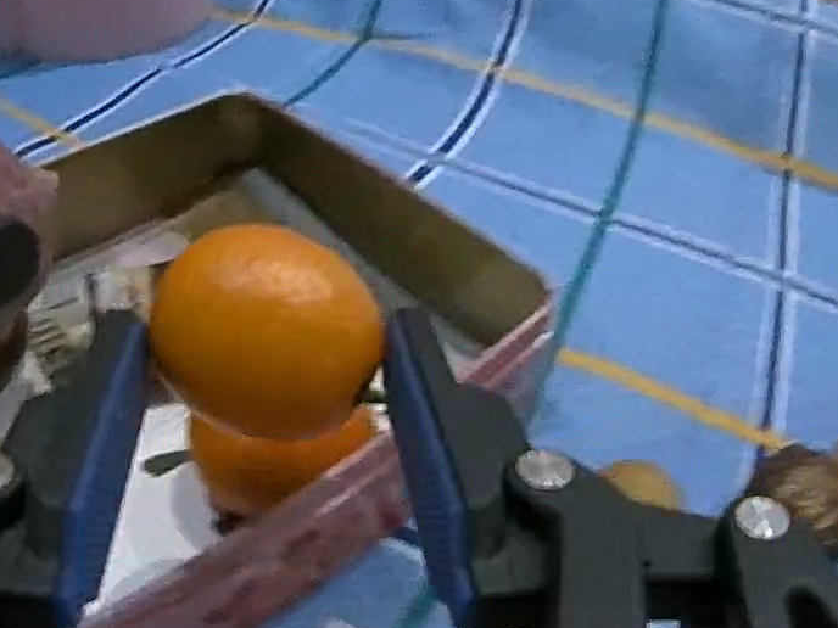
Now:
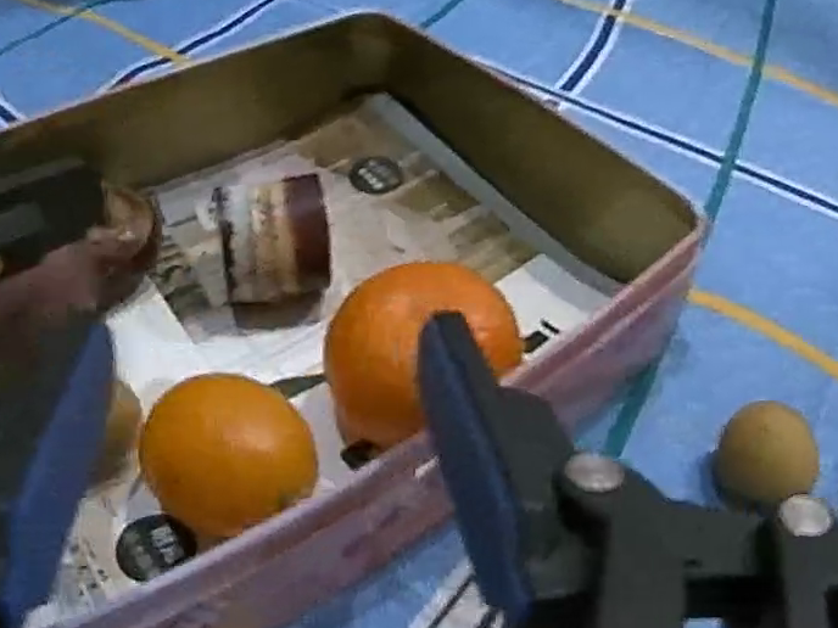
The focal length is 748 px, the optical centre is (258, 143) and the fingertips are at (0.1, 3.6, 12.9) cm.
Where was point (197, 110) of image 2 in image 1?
[76, 193]
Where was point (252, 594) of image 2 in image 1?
out of view
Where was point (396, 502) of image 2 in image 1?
[263, 567]
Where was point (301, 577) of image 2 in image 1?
out of view
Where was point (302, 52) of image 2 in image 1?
[172, 135]
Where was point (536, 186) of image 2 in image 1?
[404, 254]
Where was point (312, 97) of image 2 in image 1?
[184, 178]
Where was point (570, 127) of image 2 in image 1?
[428, 202]
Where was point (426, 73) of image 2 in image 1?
[294, 149]
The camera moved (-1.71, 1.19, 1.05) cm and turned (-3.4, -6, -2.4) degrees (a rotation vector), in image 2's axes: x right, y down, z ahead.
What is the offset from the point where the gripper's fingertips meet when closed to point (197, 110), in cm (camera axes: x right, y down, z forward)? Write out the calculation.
Match in image 1: (76, 193)
Lens distortion: too large to triangulate
Depth by eye ~ 24.8 cm
Right of the camera = (x - centre x) * depth / focal length = (197 - 258) * 24.8 / 748 = -2.0 cm
Down from the camera = (y - centre y) * depth / focal length = (110 - 143) * 24.8 / 748 = -1.1 cm
From the fingertips = (right, down, depth) - fingertips = (-2.0, -1.1, 24.8) - (0.1, 3.6, 12.9) = (-2.1, -4.7, 11.9) cm
Would the fingertips close on that exact spot? no
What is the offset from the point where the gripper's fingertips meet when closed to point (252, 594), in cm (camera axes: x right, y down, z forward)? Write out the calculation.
Match in image 1: out of view, so can't triangulate
Depth by eye ~ 11.5 cm
Right of the camera ~ -0.1 cm
Down from the camera ~ 8.0 cm
From the fingertips = (right, down, depth) - fingertips = (-0.1, 8.0, 11.5) - (0.1, 3.6, 12.9) = (-0.2, 4.4, -1.4) cm
Would the fingertips close on that exact spot? no
